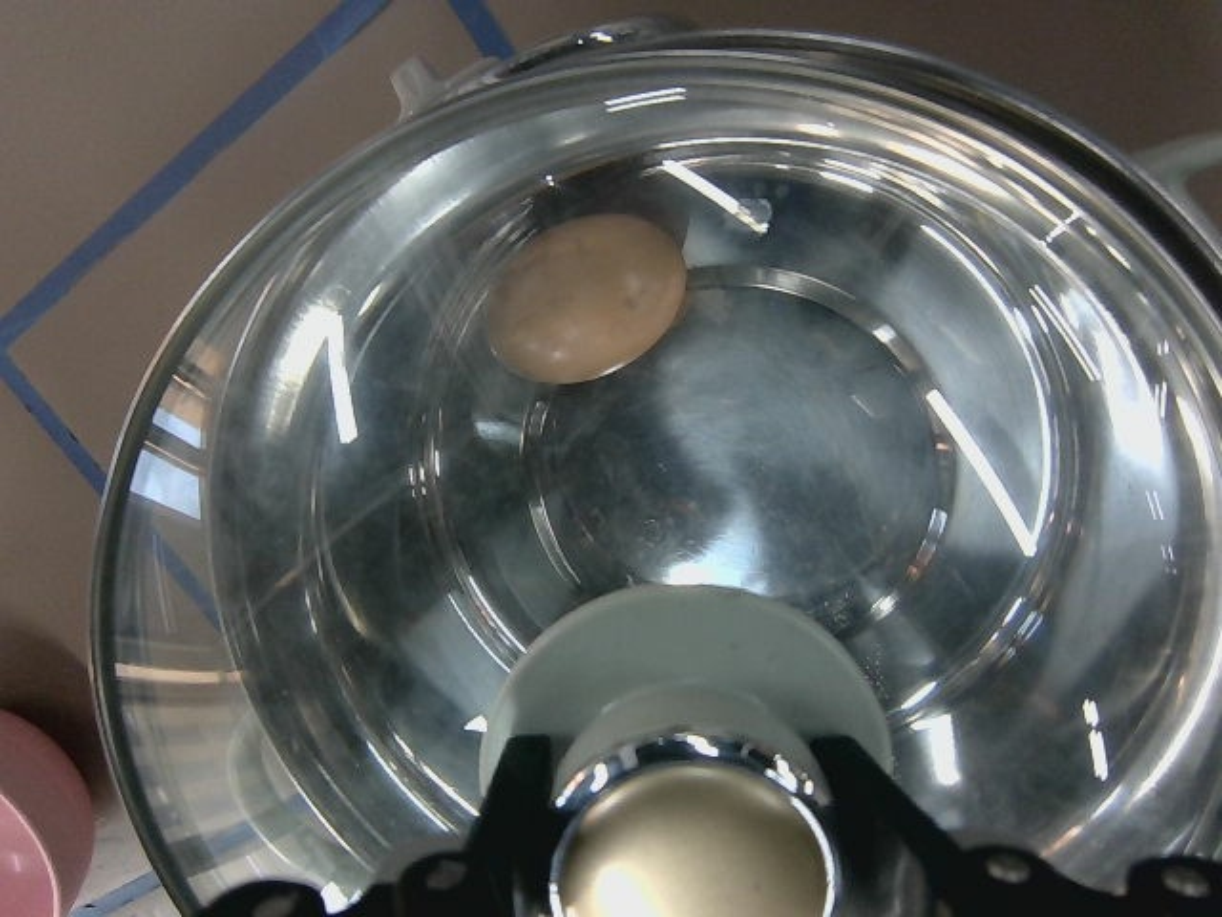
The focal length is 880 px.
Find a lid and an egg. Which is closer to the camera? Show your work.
Lid: pixel (919, 419), depth ≈ 26.7 cm
Egg: pixel (587, 297), depth ≈ 23.4 cm
Comparison: 23.4 < 26.7
Answer: egg
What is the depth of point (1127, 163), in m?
0.15
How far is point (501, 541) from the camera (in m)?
0.28
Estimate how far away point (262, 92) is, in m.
0.31
